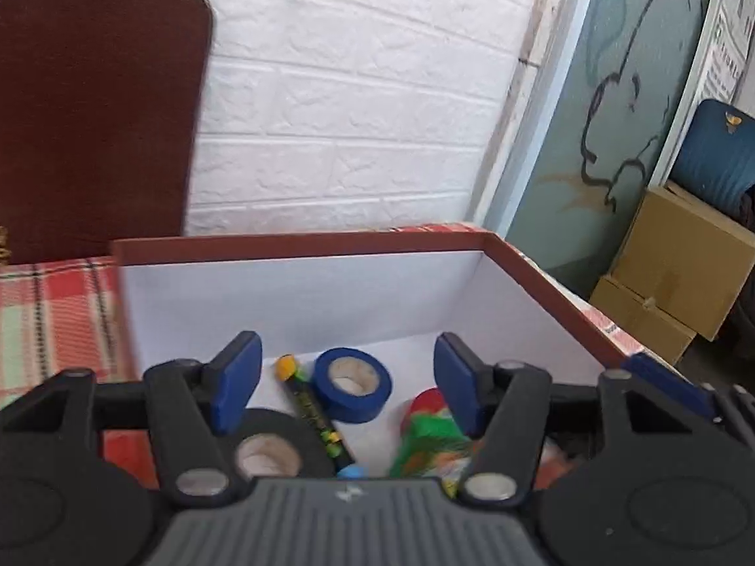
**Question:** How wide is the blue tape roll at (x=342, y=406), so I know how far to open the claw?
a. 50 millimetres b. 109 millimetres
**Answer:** a. 50 millimetres

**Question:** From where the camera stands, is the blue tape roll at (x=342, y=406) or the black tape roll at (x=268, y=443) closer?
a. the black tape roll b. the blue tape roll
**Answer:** a. the black tape roll

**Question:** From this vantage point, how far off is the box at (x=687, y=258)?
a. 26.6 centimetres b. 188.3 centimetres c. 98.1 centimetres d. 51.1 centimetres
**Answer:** c. 98.1 centimetres

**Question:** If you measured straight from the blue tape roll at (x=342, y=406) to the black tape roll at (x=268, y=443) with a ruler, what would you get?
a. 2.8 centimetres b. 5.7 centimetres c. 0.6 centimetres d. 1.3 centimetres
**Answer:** b. 5.7 centimetres

